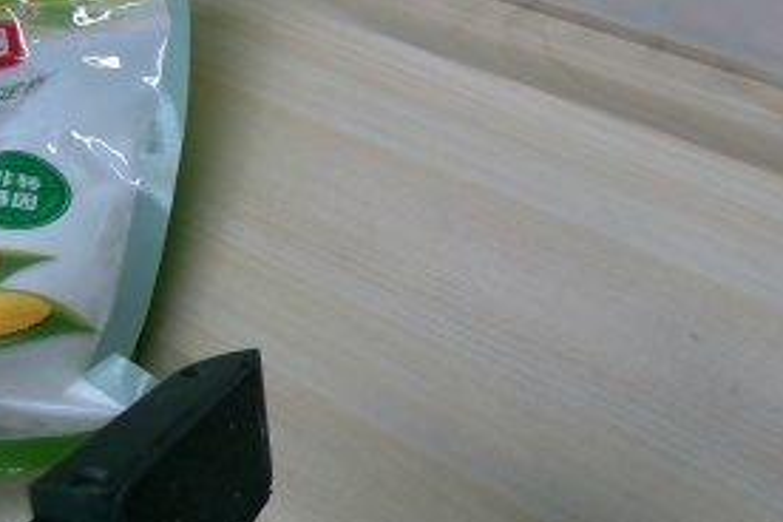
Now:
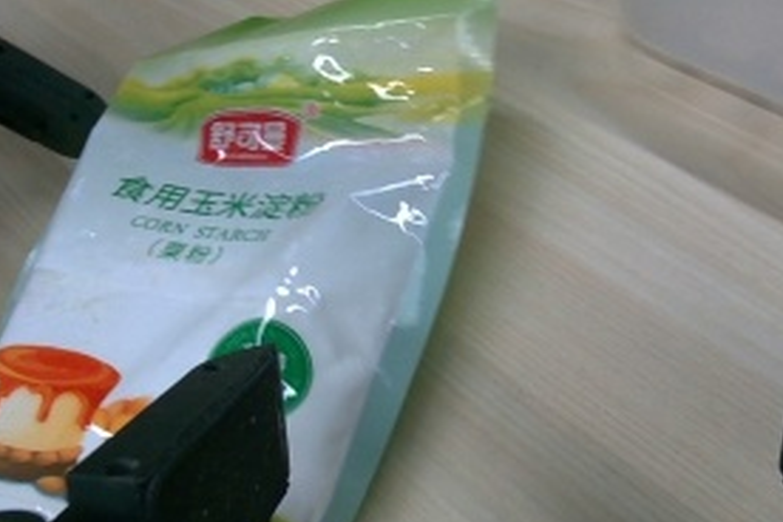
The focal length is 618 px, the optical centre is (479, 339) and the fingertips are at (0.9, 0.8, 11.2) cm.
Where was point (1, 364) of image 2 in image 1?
out of view
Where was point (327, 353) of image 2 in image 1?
[84, 178]
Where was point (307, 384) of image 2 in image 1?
[67, 201]
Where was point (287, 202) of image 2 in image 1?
[22, 86]
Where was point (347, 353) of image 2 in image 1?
[103, 177]
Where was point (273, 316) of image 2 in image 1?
[29, 149]
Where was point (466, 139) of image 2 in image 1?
[177, 4]
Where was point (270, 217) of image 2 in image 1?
[6, 98]
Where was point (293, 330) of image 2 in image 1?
[44, 160]
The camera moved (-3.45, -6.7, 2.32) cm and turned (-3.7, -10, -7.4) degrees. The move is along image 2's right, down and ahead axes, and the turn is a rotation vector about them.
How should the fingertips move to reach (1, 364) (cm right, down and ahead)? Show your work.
Match in image 1: out of view, so can't triangulate
Depth by eye ≈ 15.9 cm
Right of the camera ≈ -12.5 cm
Down from the camera ≈ 0.7 cm
Offset = (right, down, depth) - fingertips = (-12.5, 0.7, 15.9) - (0.9, 0.8, 11.2) = (-13.4, -0.1, 4.7) cm
Between the fingers? no
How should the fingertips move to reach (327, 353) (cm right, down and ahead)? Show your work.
Match in image 1: (84, 178)
Lens distortion: small
Without the rotation = (84, 178) rotated by (3.7, 10, 7.4) degrees = (240, 110)
Disparity in y = 110 - 353 = -243 px
Pixels from centre = 110 - 339 = -229 px
Depth = (focal length × move down - pixels from centre × move ahead) / disparity = (618 × (-6.7) - (-229) × 2.32) / (-243) = (-4140.6 - (-531.28)) / (-243) = -3609.32 / (-243) = 14.9 cm
Right of the camera = (x - centre x) × depth / focal length = (327 - 479) × 14.9 / 618 = -3.7 cm
Down from the camera = (y - centre y) × depth / focal length = (353 - 339) × 14.9 / 618 = 0.3 cm
Offset = (right, down, depth) - fingertips = (-3.7, 0.3, 14.9) - (0.9, 0.8, 11.2) = (-4.6, -0.5, 3.7) cm
Between the fingers? no
